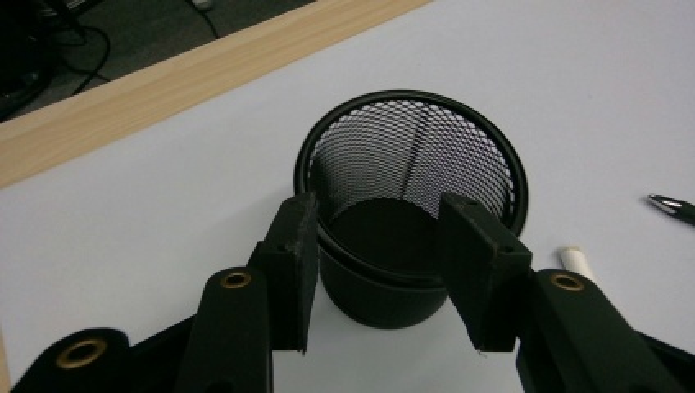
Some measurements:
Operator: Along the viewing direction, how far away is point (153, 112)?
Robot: approximately 31.6 centimeters
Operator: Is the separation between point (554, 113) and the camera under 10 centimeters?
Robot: no
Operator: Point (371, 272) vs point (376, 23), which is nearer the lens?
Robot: point (371, 272)
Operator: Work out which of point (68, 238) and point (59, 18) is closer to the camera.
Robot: point (68, 238)
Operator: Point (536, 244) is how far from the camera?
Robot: approximately 23.1 centimeters
